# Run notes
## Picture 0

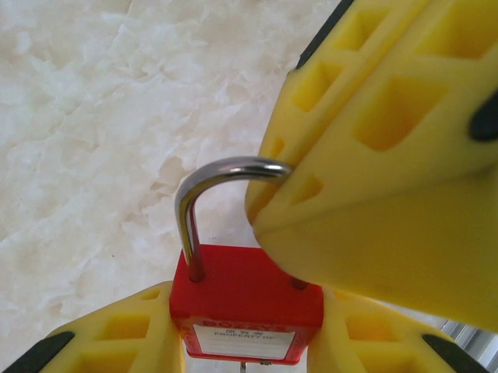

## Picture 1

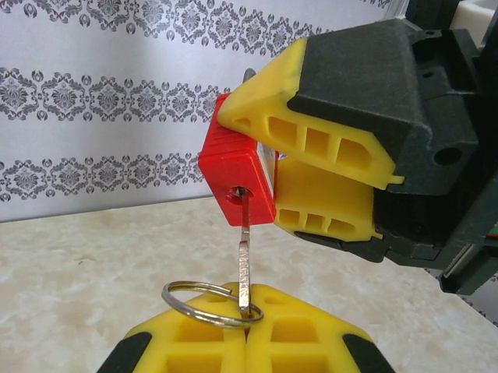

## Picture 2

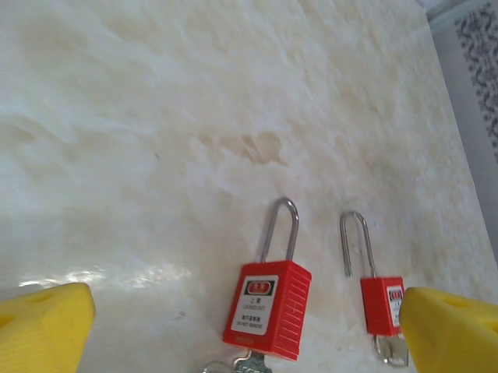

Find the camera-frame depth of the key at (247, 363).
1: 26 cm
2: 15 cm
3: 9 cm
2: 15 cm
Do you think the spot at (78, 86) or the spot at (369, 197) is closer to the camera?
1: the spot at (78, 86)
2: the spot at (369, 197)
1: the spot at (78, 86)
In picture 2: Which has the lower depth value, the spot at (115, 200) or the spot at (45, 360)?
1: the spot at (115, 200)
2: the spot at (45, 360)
2: the spot at (45, 360)
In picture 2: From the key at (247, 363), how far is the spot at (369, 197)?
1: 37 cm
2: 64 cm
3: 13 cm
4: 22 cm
4: 22 cm
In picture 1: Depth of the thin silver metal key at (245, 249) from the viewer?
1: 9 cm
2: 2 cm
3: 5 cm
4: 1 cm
1: 9 cm
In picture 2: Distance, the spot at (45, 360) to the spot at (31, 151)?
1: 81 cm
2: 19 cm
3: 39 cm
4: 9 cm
4: 9 cm
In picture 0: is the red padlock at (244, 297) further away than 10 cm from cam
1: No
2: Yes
1: No
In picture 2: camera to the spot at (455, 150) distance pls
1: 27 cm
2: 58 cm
2: 58 cm
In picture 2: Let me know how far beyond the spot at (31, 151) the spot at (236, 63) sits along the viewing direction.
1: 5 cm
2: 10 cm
2: 10 cm
